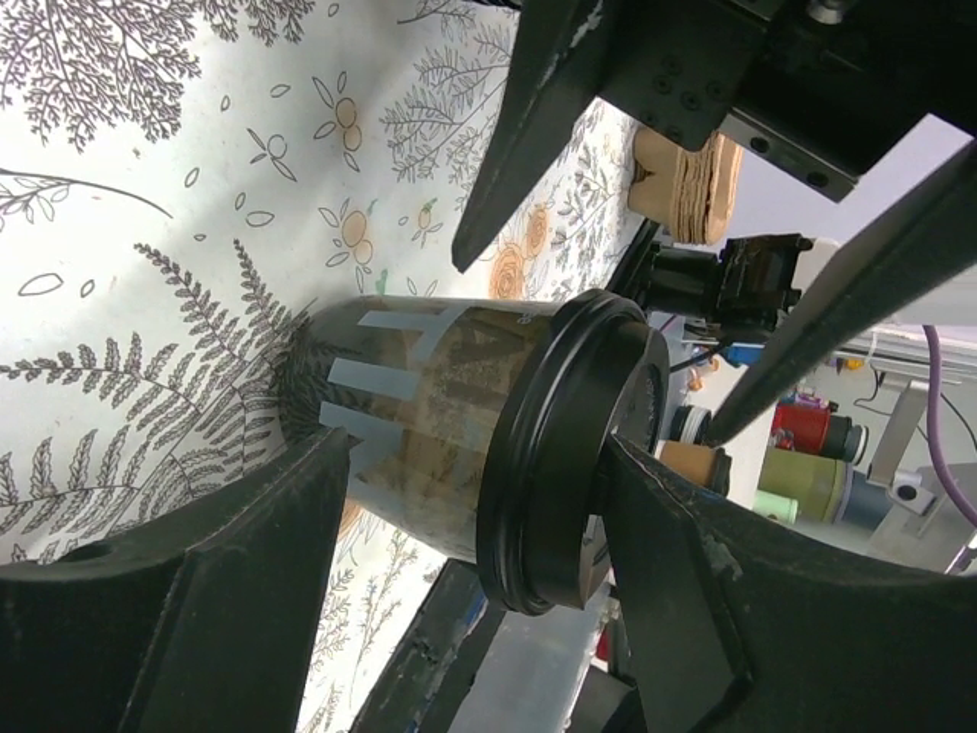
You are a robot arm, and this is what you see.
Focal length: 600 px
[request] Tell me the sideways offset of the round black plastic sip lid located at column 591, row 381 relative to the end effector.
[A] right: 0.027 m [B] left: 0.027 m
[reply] A
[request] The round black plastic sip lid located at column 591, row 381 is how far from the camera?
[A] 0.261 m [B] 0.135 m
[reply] B
